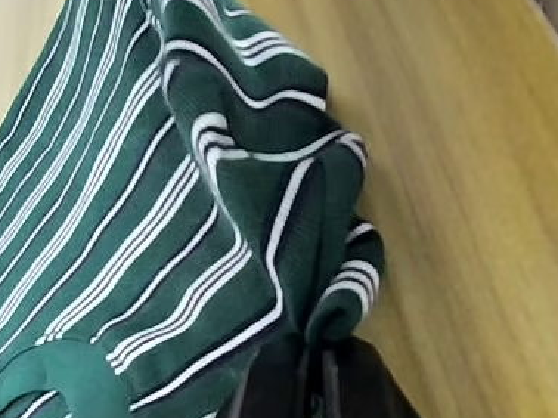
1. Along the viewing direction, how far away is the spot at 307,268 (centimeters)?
The spot at 307,268 sits about 9.8 cm away.
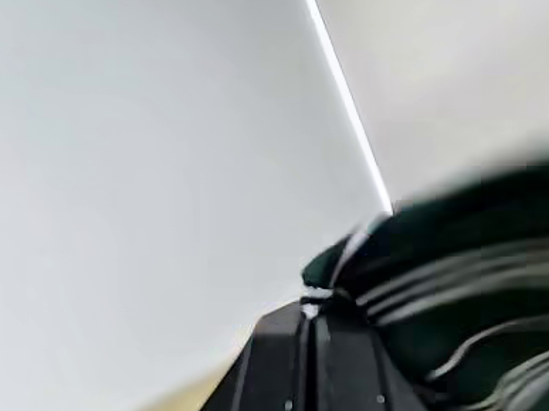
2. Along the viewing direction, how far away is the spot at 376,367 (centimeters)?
The spot at 376,367 sits about 6.5 cm away.
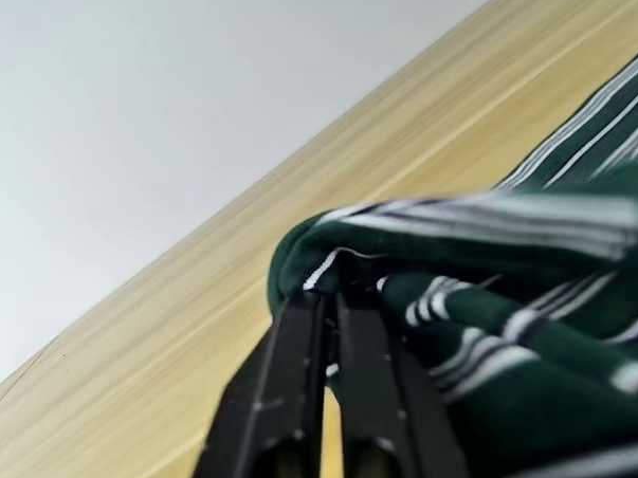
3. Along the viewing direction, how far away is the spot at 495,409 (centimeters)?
The spot at 495,409 sits about 7.1 cm away.
